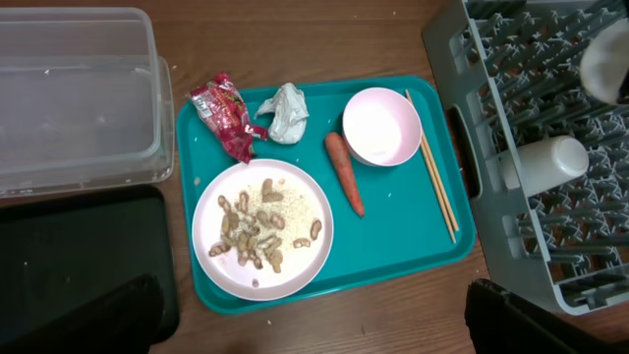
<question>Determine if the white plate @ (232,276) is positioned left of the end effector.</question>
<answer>yes</answer>
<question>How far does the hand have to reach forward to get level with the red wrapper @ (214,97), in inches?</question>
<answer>14.6 inches</answer>
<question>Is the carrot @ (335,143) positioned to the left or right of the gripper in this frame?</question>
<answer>right</answer>
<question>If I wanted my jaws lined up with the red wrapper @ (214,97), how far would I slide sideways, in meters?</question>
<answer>left by 0.140 meters</answer>
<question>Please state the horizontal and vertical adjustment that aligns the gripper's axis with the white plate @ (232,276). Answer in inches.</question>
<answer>left by 4.3 inches and down by 9.0 inches</answer>
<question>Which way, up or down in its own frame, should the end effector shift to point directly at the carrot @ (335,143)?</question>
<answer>down</answer>
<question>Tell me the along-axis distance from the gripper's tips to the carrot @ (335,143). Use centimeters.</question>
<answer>36.5 centimeters</answer>
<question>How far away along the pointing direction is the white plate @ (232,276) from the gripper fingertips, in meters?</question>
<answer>0.249 meters</answer>
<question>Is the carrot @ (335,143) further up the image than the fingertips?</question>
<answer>yes</answer>
